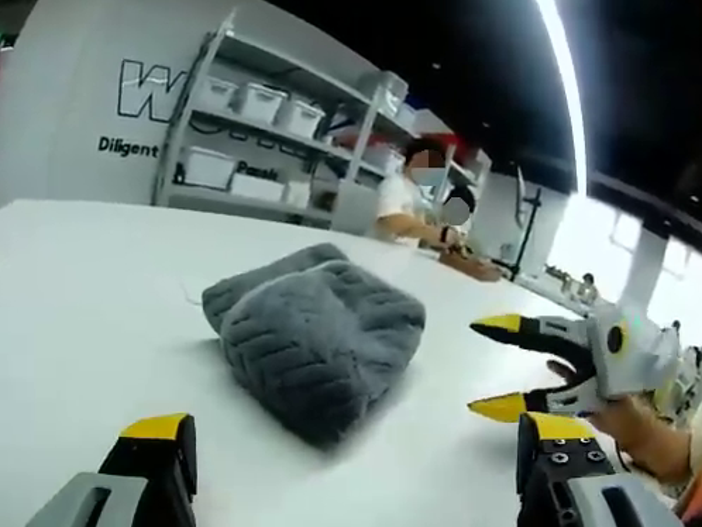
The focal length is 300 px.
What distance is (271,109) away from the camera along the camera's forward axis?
1816 millimetres

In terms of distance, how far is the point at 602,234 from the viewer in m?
3.95

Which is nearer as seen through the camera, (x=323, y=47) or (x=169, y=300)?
(x=169, y=300)

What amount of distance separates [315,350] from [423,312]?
14.5 centimetres

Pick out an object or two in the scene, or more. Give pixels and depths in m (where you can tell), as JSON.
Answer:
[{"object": "wide white worktop", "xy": [26, 302]}, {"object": "seated person", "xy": [413, 203], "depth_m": 1.564}]

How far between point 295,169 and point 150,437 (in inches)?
116.61

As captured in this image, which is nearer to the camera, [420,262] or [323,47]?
[420,262]

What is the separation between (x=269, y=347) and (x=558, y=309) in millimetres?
1664

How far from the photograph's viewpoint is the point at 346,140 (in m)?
2.96

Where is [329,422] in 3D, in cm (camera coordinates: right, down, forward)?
(-1.4, 9.7, 16.6)

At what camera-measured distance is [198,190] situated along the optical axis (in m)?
1.80

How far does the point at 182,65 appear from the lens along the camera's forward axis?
1698 mm

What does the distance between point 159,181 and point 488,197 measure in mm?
5288

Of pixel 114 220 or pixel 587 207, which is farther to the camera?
pixel 587 207

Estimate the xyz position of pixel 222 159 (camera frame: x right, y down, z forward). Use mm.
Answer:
(-935, -769, 1954)

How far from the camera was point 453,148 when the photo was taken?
3550mm

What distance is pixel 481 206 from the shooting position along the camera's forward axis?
5.29 m

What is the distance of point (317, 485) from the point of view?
138mm
